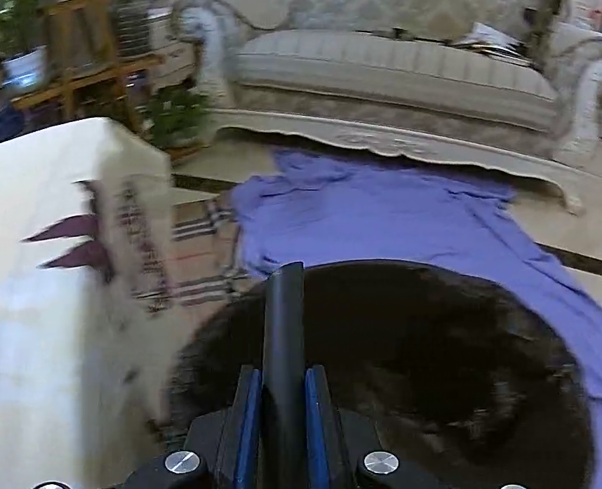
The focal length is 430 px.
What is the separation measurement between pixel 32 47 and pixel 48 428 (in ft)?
4.999

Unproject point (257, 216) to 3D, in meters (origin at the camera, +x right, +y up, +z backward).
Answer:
(-0.138, 0.091, -1.386)

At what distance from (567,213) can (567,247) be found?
0.253 meters

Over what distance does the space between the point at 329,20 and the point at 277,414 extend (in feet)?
7.093

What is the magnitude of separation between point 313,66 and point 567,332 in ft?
4.019

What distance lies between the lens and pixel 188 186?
1.571 metres

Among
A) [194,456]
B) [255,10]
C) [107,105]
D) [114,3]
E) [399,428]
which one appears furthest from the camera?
[255,10]

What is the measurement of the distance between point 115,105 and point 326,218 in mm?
902

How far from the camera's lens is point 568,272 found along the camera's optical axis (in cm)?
116.4

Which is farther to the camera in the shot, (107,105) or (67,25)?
(107,105)

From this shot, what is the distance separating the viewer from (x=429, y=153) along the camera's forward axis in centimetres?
157.0

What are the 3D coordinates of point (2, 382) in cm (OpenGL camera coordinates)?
(-14.4, -6.4, -16.5)

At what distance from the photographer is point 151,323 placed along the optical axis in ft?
1.456

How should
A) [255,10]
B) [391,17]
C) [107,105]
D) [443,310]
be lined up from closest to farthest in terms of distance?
[443,310]
[107,105]
[255,10]
[391,17]

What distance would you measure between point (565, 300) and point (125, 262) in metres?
1.160

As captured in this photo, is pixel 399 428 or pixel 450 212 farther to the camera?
pixel 450 212

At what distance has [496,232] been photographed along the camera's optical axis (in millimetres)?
1328

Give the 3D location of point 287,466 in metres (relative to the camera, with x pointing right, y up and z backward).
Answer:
(-0.003, -0.057, -0.102)

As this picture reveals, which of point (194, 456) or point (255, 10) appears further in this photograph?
point (255, 10)

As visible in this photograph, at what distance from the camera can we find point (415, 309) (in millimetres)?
344

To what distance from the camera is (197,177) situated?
1.626 m

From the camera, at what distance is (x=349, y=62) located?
147.2 centimetres

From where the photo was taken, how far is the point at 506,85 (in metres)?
1.317
